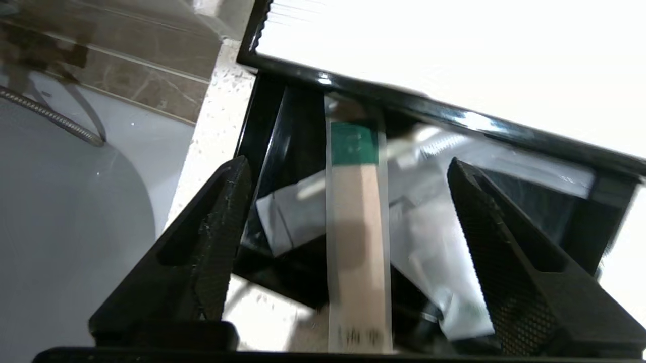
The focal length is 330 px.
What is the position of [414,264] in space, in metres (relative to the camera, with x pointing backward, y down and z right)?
(-0.189, 0.046, 0.052)

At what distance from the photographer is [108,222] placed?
634mm

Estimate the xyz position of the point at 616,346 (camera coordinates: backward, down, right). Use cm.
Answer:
(-6.1, 3.1, 5.5)

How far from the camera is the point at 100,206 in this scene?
634mm

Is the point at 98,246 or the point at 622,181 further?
the point at 98,246

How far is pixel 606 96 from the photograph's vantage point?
5.49 inches

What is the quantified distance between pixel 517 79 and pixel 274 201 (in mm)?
155

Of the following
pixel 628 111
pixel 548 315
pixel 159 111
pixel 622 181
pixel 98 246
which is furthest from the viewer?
pixel 98 246

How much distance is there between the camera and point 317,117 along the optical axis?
0.705 ft

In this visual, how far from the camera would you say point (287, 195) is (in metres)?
0.220

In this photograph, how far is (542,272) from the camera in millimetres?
76

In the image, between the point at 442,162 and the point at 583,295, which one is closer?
the point at 583,295

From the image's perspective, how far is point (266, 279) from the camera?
0.199 meters

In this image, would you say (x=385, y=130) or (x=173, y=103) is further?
(x=173, y=103)

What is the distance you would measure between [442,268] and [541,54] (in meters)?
0.116

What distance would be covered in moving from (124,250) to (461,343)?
2.118 ft

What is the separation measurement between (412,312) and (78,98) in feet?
2.208

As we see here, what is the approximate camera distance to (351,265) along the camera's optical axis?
0.191 m

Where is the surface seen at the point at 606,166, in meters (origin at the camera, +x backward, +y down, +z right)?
(-0.140, -0.007, 0.122)

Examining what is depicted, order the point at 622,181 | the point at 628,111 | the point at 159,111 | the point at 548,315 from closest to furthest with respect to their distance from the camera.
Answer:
the point at 548,315 < the point at 628,111 < the point at 622,181 < the point at 159,111

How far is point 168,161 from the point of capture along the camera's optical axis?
55.0 cm

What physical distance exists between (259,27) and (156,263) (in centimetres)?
13.7

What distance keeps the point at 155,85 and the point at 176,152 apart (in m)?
0.134
